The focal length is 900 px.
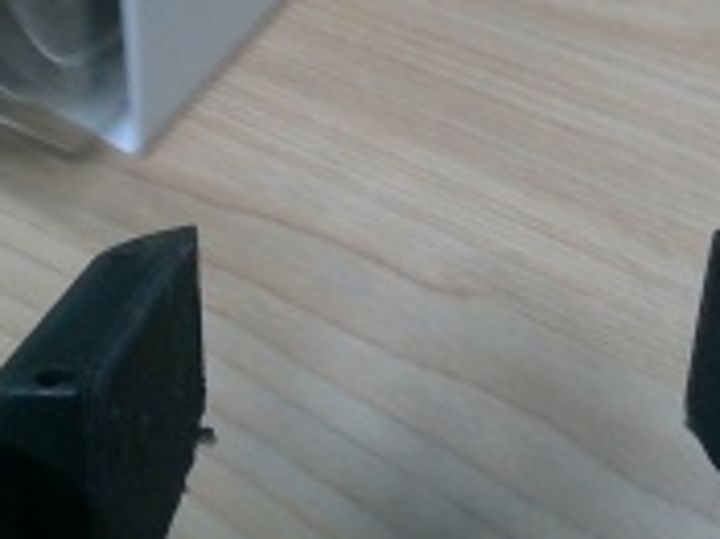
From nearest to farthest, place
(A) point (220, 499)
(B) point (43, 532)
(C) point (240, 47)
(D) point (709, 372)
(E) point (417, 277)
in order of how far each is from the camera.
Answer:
(B) point (43, 532), (D) point (709, 372), (A) point (220, 499), (E) point (417, 277), (C) point (240, 47)

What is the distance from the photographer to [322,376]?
155mm

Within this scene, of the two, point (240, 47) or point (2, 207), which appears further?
point (240, 47)

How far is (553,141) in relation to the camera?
183 mm

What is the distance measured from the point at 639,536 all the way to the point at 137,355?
0.316 feet

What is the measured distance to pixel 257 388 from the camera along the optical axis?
0.15 metres

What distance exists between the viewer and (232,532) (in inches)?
5.55

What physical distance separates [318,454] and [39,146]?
0.09m

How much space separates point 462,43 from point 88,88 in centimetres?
8.1

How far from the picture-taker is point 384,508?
0.471 ft

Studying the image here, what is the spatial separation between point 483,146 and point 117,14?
0.07 metres

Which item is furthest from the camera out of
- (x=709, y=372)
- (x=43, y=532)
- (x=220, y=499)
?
(x=220, y=499)

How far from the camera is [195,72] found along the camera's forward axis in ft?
0.59

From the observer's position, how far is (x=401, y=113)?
186 mm

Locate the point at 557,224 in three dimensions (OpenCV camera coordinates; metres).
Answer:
(0.038, -0.009, 0.172)

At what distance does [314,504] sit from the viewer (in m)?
0.14

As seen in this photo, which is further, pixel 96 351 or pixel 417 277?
pixel 417 277

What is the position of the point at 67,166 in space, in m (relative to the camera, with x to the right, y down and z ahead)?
(-0.058, -0.020, 0.177)

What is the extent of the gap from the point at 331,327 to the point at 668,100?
89 mm

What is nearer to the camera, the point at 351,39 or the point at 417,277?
the point at 417,277

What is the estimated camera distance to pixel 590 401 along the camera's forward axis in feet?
0.50

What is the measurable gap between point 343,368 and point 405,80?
68 mm

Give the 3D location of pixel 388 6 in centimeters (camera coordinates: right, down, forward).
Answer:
(0.7, -6.0, 20.2)
